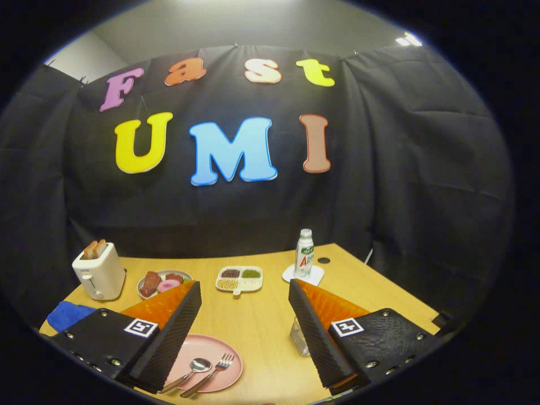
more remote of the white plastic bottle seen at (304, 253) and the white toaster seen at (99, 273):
the white plastic bottle
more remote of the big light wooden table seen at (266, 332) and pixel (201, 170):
pixel (201, 170)
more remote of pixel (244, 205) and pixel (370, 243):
pixel (370, 243)
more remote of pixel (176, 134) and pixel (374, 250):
pixel (374, 250)
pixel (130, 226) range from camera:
61.9 cm
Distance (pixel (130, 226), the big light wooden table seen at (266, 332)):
70.6 cm
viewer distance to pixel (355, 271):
56.3 cm
